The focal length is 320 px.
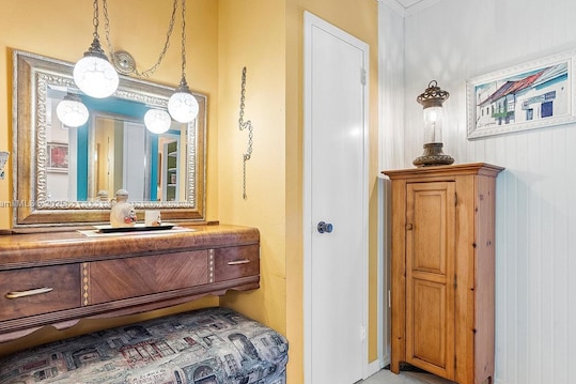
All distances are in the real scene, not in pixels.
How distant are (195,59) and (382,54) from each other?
1382 millimetres

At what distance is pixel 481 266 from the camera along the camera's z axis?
2.04 m

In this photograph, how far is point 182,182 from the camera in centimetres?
211

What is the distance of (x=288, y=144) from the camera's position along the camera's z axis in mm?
1823

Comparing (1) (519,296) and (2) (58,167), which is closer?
(2) (58,167)

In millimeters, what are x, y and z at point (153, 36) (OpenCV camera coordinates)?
(-847, -966, 2024)

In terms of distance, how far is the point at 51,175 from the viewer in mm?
1642

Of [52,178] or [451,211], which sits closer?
[52,178]

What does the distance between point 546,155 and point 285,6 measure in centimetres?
177

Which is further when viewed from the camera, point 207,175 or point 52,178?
point 207,175

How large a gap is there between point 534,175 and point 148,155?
2386 mm

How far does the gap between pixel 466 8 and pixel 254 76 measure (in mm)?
1621

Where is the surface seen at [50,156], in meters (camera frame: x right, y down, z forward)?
(-1.25, -0.18, 1.64)

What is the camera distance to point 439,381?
7.33 feet

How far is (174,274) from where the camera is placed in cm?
157

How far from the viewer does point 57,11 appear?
66.1 inches

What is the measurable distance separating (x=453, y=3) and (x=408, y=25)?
34 centimetres

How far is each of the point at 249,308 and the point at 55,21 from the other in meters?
1.92

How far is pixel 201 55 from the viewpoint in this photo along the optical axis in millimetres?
2236

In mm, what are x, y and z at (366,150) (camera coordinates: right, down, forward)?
(535, -286, 2301)

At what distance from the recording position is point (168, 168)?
6.73 feet
